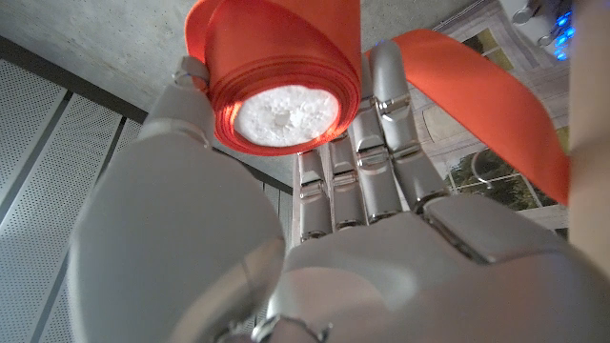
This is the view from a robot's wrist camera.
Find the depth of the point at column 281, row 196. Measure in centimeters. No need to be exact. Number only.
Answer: 192
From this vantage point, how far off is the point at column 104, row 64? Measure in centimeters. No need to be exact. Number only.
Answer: 91
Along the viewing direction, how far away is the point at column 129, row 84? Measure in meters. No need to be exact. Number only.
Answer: 1.00
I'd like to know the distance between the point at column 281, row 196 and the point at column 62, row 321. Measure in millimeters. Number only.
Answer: 1384
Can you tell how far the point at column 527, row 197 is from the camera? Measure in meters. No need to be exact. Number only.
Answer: 0.46
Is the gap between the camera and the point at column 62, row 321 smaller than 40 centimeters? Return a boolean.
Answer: False
